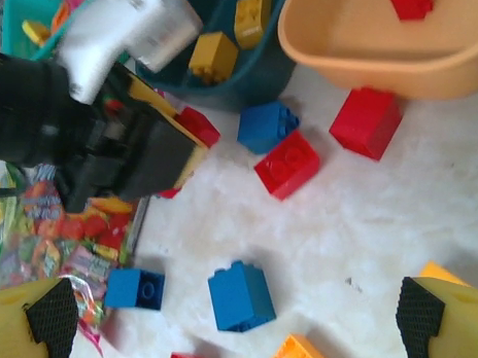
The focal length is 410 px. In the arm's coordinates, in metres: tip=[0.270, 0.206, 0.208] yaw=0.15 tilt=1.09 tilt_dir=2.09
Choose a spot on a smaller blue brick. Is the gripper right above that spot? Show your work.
Smaller blue brick: at (134, 287)
Going straight down, the gripper lands at: (428, 345)
Gap right in the image ≈ -0.216 m
Gap up in the image ≈ 0.051 m
Image right, in the arm's axes = (cos(yaw), sin(yaw)) = (cos(0.15), sin(0.15)) = (0.989, 0.149)
Image up, in the arm's axes = (-sin(yaw), cos(yaw)) = (-0.149, 0.989)
Move = gap right × image right + gap up × image up = -0.216 × (0.989, 0.149) + 0.051 × (-0.149, 0.989) = (-0.221, 0.018) m
New position = tip + move = (0.270, 0.206) + (-0.221, 0.018) = (0.049, 0.224) m
Length of the move = √((-0.221)² + 0.018²) = 0.222 m
Lined up (within 0.02 m)? 0.222 ≥ 0.02, so no
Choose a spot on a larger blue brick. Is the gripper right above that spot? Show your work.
Larger blue brick: at (241, 299)
Going straight down, the gripper lands at: (428, 345)
Gap right in the image ≈ -0.109 m
Gap up in the image ≈ 0.032 m
Image right, in the arm's axes = (cos(yaw), sin(yaw)) = (cos(0.15), sin(0.15)) = (0.989, 0.149)
Image up, in the arm's axes = (-sin(yaw), cos(yaw)) = (-0.149, 0.989)
Move = gap right × image right + gap up × image up = -0.109 × (0.989, 0.149) + 0.032 × (-0.149, 0.989) = (-0.113, 0.015) m
New position = tip + move = (0.270, 0.206) + (-0.113, 0.015) = (0.157, 0.221) m
Length of the move = √((-0.113)² + 0.015²) = 0.114 m
Lined up (within 0.02 m)? 0.114 ≥ 0.02, so no
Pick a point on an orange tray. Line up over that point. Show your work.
Orange tray: at (342, 30)
Going straight down, the gripper lands at: (428, 345)
Gap right in the image ≈ -0.014 m
Gap up in the image ≈ 0.254 m
Image right, in the arm's axes = (cos(yaw), sin(yaw)) = (cos(0.15), sin(0.15)) = (0.989, 0.149)
Image up, in the arm's axes = (-sin(yaw), cos(yaw)) = (-0.149, 0.989)
Move = gap right × image right + gap up × image up = -0.014 × (0.989, 0.149) + 0.254 × (-0.149, 0.989) = (-0.052, 0.249) m
New position = tip + move = (0.270, 0.206) + (-0.052, 0.249) = (0.218, 0.455) m
Length of the move = √((-0.052)² + 0.249²) = 0.254 m
Lined up before moving (within 0.02 m)? 0.254 ≥ 0.02, so no
